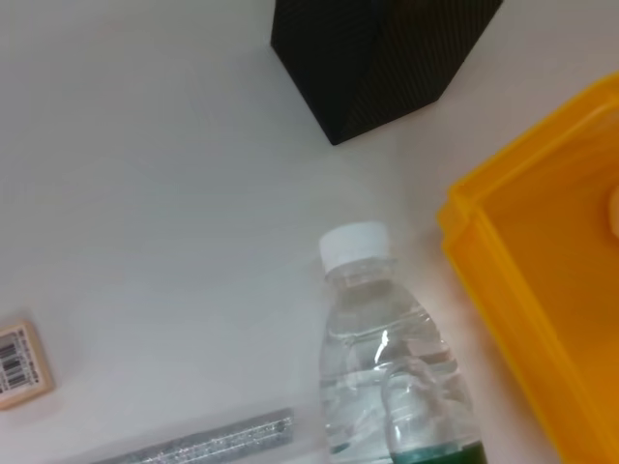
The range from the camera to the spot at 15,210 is 27cm.
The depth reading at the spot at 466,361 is 28cm.
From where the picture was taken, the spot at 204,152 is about 30cm away.
